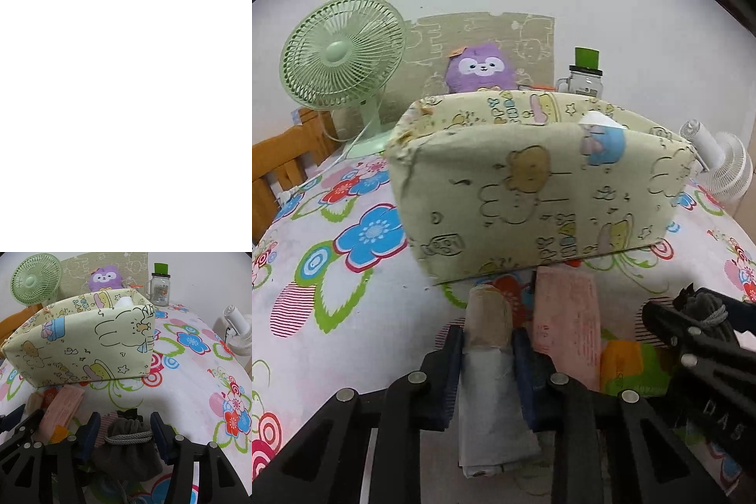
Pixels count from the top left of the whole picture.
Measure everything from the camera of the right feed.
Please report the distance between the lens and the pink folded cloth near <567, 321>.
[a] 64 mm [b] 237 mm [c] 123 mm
[c] 123 mm
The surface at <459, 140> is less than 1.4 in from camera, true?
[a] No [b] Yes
[a] No
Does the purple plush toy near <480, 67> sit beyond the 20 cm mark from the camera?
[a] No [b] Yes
[b] Yes
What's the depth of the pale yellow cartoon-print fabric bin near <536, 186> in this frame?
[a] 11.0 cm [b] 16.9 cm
[a] 11.0 cm
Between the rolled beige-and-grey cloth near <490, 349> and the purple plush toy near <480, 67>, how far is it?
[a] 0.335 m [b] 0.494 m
[b] 0.494 m
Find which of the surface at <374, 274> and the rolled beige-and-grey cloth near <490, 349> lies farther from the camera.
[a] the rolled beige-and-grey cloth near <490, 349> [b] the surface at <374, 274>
[b] the surface at <374, 274>
